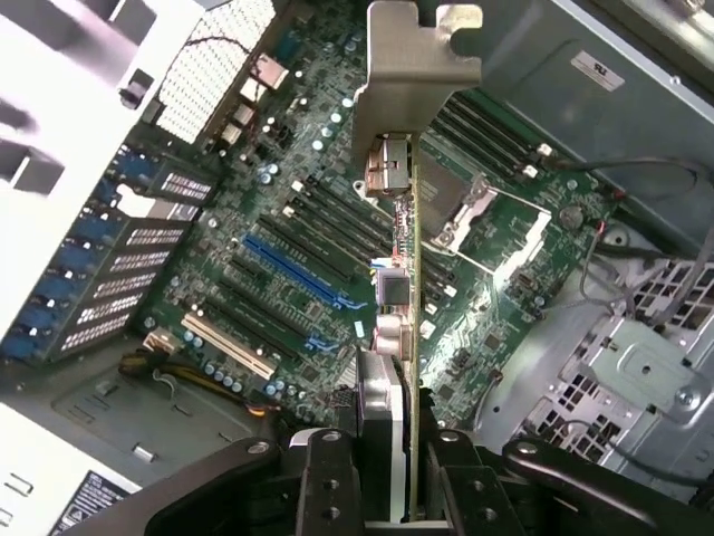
* **the spot at [328, 228] depth estimate:** 365 mm.
* **the motherboard at [280, 201] depth estimate:** 363 mm.
* **the bracket at [413, 67] depth estimate:** 90 mm.
* **the spot at [445, 305] depth estimate:** 364 mm.
